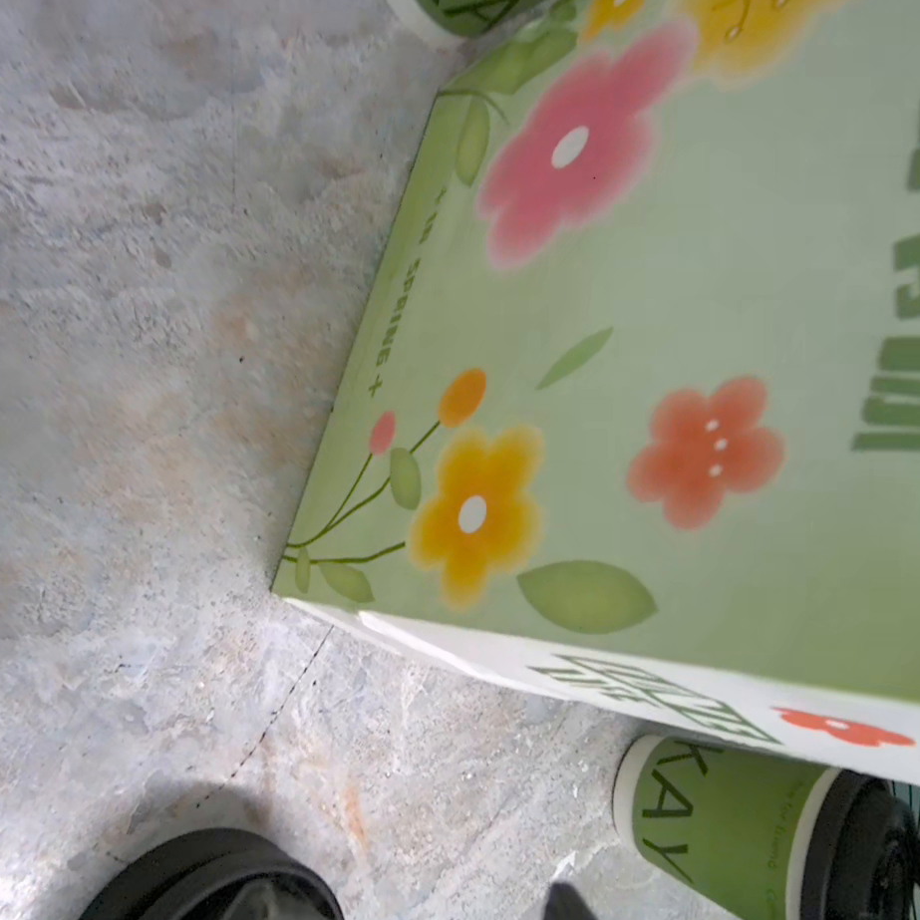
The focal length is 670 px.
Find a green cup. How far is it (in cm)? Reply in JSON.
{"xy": [732, 816], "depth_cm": 31.7}
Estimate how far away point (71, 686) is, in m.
0.20
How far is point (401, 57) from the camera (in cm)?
26.6
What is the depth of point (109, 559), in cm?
20.2
